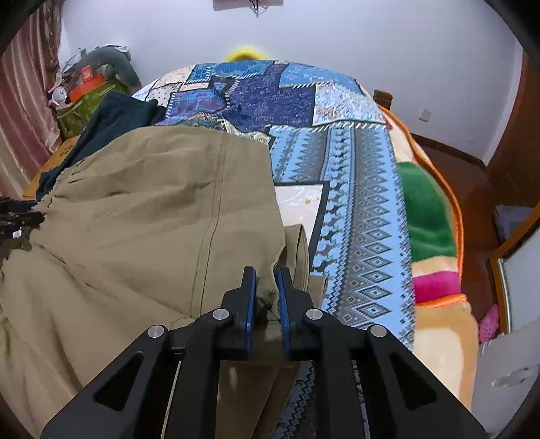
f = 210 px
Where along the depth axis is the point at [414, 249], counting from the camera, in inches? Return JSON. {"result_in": 6.1}
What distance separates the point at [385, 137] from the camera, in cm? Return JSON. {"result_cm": 23.9}
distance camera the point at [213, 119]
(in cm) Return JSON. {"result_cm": 29.6}
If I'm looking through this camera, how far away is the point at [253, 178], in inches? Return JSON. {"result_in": 8.5}
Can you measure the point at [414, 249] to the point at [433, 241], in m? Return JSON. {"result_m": 0.028}
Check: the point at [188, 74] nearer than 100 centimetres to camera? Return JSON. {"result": true}
